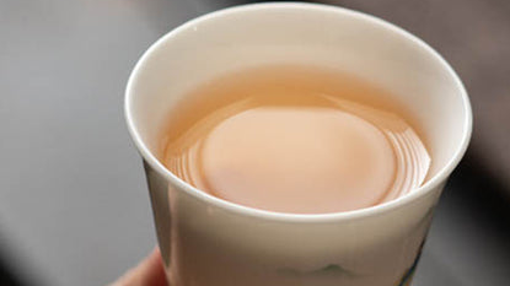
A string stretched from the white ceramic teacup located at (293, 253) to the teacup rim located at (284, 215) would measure 1.2cm.
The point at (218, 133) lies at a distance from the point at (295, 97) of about 2.0cm.
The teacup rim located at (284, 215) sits 41.4cm from the camera.
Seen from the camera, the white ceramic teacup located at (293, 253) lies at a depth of 42.4cm.
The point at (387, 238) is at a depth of 43.0cm.
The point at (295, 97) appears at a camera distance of 46.8cm.
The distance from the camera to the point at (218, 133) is 45.9cm.
